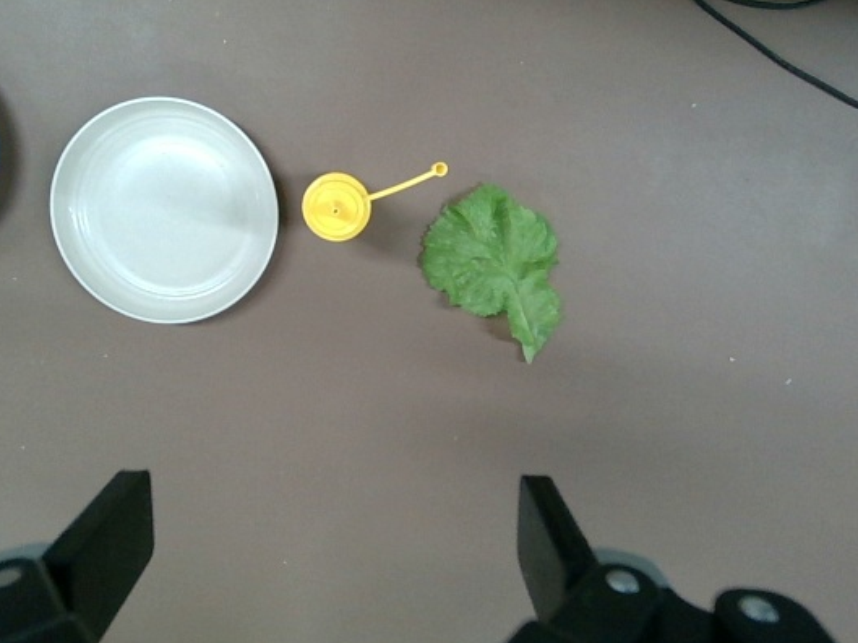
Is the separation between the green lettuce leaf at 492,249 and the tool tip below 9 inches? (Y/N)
N

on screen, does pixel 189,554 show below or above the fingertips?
below

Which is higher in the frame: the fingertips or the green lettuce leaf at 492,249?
the green lettuce leaf at 492,249

